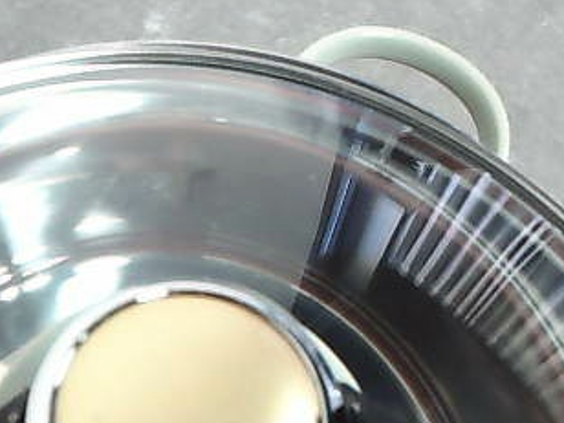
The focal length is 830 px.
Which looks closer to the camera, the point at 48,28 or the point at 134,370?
the point at 134,370

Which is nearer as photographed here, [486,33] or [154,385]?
[154,385]

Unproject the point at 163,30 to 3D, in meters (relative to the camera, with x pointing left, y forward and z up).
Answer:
(0.058, 0.409, 0.089)

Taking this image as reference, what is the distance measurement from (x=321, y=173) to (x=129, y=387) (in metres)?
0.140

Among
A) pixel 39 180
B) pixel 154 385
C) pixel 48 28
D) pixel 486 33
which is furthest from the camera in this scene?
pixel 486 33

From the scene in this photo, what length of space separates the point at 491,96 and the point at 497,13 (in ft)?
0.679

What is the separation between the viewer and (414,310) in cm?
24.7

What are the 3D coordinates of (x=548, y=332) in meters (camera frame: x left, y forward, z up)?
(-0.068, 0.224, -0.031)

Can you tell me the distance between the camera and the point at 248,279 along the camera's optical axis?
25.1 cm

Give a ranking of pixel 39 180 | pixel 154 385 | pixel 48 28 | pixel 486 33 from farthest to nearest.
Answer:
pixel 486 33 → pixel 48 28 → pixel 39 180 → pixel 154 385

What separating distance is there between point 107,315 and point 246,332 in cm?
1.9

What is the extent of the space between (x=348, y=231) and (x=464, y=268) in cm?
3.3

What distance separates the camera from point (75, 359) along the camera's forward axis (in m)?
0.107

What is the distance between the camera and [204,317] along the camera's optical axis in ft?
0.365

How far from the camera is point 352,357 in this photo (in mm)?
261

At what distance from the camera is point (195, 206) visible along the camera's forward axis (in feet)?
0.777

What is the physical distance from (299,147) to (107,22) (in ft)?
0.677

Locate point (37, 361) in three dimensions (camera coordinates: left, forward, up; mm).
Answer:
(43, 142, -26)

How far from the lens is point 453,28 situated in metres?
0.440

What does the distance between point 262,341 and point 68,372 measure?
1.02 inches

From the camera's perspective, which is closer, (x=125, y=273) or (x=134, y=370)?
(x=134, y=370)

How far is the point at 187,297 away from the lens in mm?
113

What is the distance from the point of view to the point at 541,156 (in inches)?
16.20
